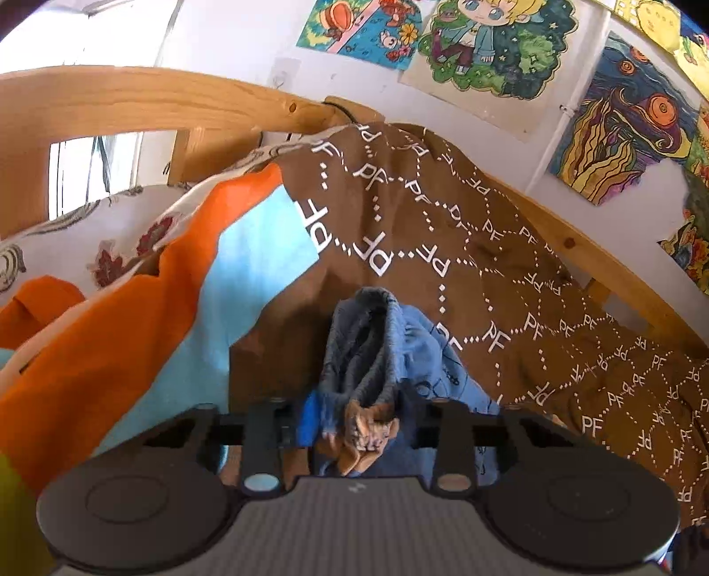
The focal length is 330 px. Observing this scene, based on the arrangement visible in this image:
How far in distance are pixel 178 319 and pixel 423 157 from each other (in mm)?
301

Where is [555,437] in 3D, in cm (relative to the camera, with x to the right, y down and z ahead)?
(5.2, 3.4, 7.1)

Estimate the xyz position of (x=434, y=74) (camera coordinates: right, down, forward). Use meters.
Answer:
(0.138, -0.428, 0.479)

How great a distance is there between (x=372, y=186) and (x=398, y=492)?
0.804ft

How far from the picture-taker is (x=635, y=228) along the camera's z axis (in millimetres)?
461

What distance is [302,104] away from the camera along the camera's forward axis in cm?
38.7

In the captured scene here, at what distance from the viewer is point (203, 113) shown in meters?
0.244

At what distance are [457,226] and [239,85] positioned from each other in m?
0.275

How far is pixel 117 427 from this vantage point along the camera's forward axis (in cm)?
8.0

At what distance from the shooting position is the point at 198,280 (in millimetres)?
123

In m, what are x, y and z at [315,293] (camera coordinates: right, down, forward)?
(-0.025, -0.009, 0.188)

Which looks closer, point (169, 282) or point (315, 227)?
point (169, 282)

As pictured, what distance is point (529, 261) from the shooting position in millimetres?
397

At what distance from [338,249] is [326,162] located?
0.210 feet

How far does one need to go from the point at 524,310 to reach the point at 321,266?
9.98 inches

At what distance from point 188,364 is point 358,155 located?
237 mm

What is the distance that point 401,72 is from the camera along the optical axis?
49.5 centimetres

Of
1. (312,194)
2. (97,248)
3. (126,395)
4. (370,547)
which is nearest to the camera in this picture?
(370,547)

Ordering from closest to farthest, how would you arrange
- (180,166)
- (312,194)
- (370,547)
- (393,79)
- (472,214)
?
(370,547)
(312,194)
(180,166)
(472,214)
(393,79)

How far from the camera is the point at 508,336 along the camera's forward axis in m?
0.307

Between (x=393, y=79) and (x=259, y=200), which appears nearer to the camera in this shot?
(x=259, y=200)

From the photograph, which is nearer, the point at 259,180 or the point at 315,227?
the point at 259,180

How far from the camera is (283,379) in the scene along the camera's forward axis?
0.156 m
